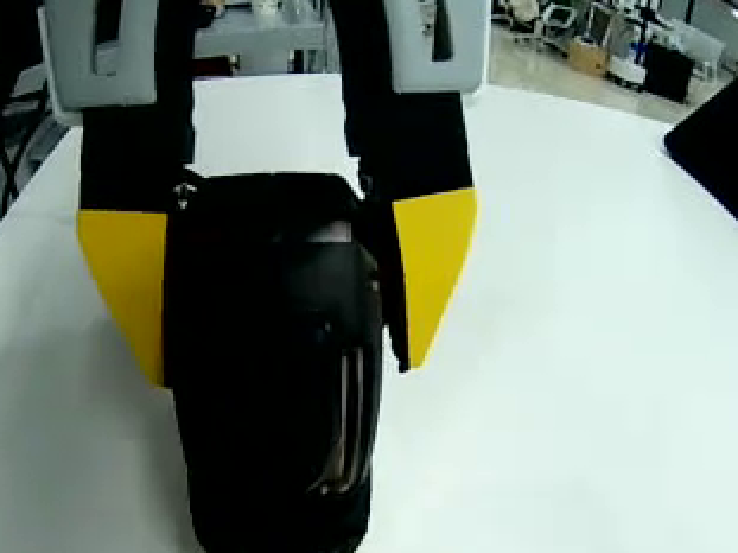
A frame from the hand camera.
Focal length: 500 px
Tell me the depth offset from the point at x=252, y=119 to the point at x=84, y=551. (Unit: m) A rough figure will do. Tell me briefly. I'd say -0.25 m.
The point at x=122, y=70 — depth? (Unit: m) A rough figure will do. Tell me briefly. 0.09 m from the camera.
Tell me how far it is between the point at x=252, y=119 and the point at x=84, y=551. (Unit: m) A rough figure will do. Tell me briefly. Close to 0.32 m.
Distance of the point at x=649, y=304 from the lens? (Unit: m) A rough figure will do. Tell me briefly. About 0.24 m from the camera.
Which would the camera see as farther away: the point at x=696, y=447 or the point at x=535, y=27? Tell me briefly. The point at x=535, y=27 sits farther back.
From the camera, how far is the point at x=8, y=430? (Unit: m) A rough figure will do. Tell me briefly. 0.14 m.
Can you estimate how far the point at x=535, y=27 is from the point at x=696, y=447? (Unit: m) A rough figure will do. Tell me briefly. The distance is about 4.86 m.
